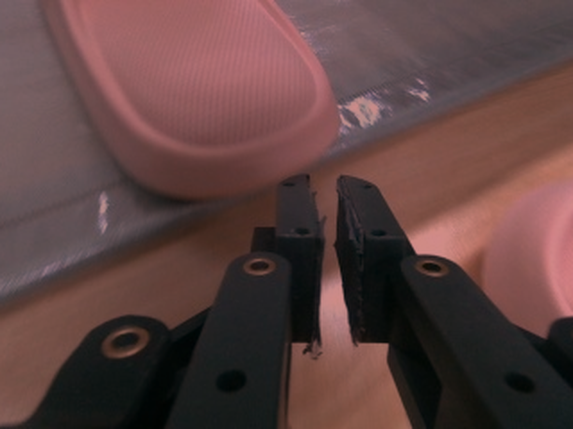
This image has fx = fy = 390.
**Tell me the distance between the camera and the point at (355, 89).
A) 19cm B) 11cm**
A) 19cm

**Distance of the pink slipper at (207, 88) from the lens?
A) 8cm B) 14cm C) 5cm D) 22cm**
B) 14cm

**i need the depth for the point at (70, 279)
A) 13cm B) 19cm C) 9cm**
A) 13cm

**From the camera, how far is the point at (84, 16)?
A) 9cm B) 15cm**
B) 15cm

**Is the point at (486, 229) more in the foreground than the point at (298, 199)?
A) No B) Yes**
A) No

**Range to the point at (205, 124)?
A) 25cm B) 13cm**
B) 13cm

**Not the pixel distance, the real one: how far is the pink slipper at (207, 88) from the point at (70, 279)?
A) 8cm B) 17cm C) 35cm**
A) 8cm

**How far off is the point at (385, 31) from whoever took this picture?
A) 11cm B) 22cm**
B) 22cm

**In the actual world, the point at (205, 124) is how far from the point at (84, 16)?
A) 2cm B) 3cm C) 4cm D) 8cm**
D) 8cm

